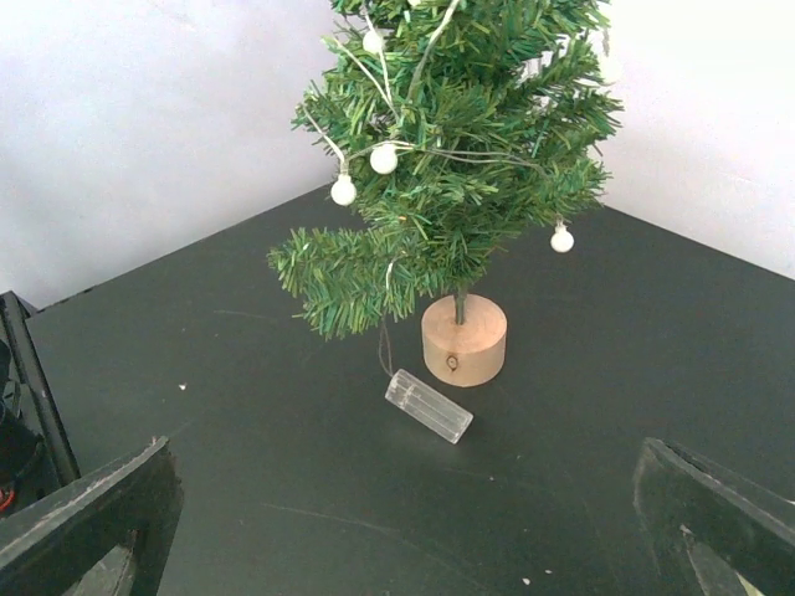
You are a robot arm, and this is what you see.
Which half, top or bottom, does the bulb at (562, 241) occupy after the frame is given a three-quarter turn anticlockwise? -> bottom
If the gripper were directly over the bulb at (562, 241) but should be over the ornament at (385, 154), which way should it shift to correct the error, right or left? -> left
